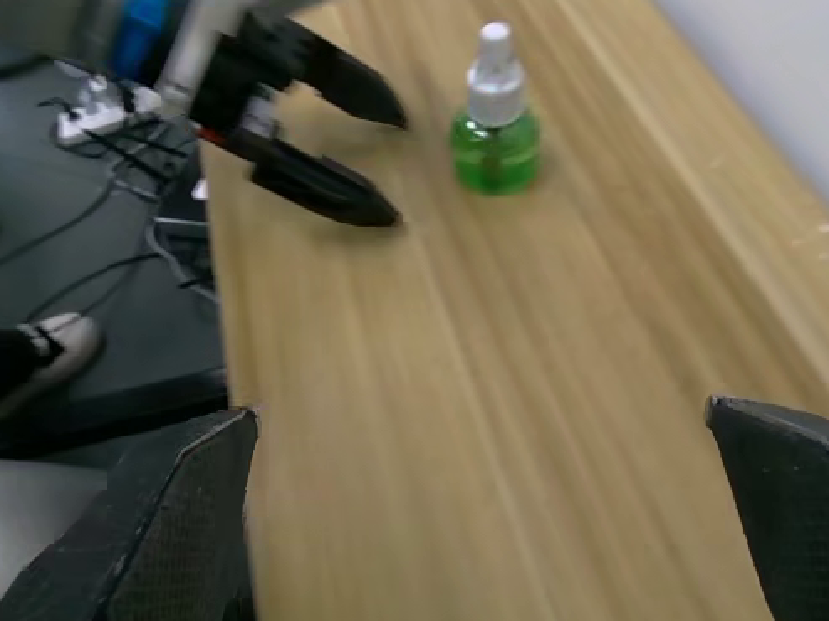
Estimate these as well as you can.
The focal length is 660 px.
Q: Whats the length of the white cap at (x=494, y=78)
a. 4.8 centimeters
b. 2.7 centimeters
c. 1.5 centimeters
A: a. 4.8 centimeters
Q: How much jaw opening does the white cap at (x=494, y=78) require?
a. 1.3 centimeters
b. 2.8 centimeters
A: b. 2.8 centimeters
